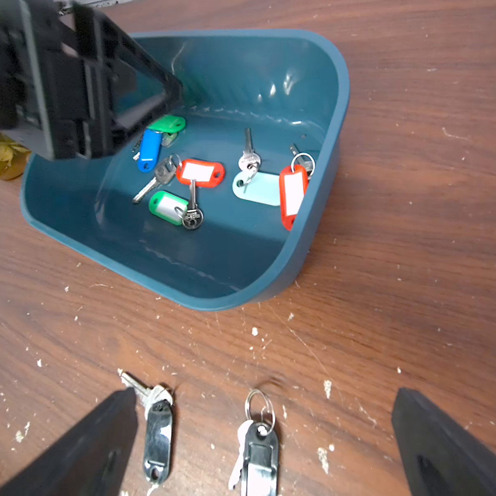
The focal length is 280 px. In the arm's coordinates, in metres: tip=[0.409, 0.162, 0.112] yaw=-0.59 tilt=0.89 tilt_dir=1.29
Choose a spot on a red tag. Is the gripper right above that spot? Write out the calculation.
Red tag: at (206, 172)
Going straight down, the gripper lands at: (303, 387)
Error right in the image ~ -0.074 m
Error up in the image ~ 0.160 m
Image right, in the arm's axes = (cos(yaw), sin(yaw)) = (cos(-0.59), sin(-0.59)) = (0.831, -0.556)
Image up, in the arm's axes = (-sin(yaw), cos(yaw)) = (0.556, 0.831)
Move = error right * image right + error up * image up = -0.074 * (0.831, -0.556) + 0.160 * (0.556, 0.831) = (0.027, 0.174) m
Target = tip + move = (0.409, 0.162) + (0.027, 0.174) = (0.436, 0.336) m
Length of the move = sqrt(0.027**2 + 0.174**2) = 0.176 m
Lined up (within 0.02 m)? 0.176 >= 0.02, so no
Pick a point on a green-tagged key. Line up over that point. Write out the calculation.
Green-tagged key: at (168, 206)
Going straight down, the gripper lands at: (303, 387)
Error right in the image ~ -0.112 m
Error up in the image ~ 0.135 m
Image right, in the arm's axes = (cos(yaw), sin(yaw)) = (cos(-0.59), sin(-0.59)) = (0.831, -0.556)
Image up, in the arm's axes = (-sin(yaw), cos(yaw)) = (0.556, 0.831)
Move = error right * image right + error up * image up = -0.112 * (0.831, -0.556) + 0.135 * (0.556, 0.831) = (-0.018, 0.174) m
Target = tip + move = (0.409, 0.162) + (-0.018, 0.174) = (0.391, 0.336) m
Length of the move = sqrt((-0.018)**2 + 0.174**2) = 0.175 m
Lined up already (within 0.02 m)? 0.175 >= 0.02, so no
